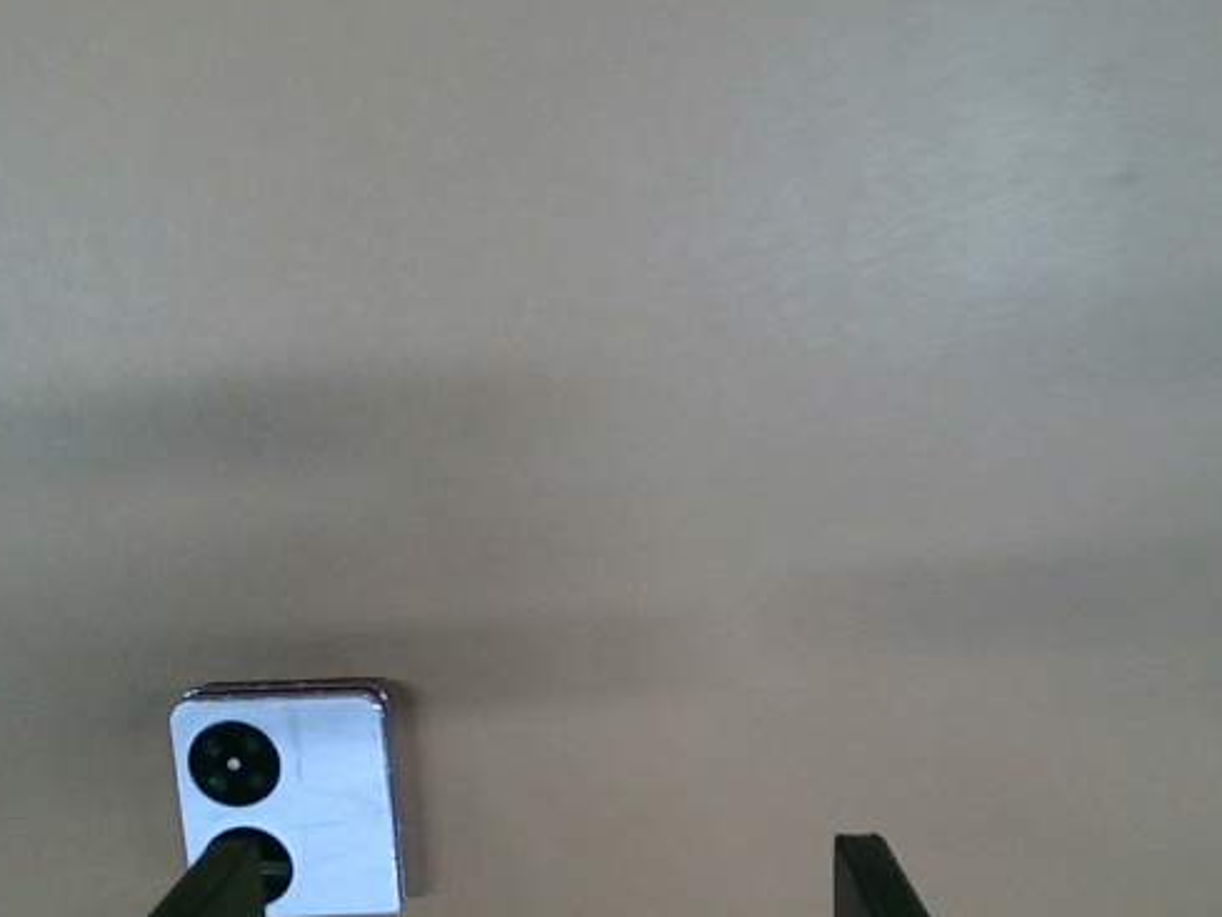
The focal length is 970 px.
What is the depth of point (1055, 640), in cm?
34.3
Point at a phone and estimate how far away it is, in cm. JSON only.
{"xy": [293, 800], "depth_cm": 33.2}
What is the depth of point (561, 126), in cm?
30.8
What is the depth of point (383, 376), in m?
0.322
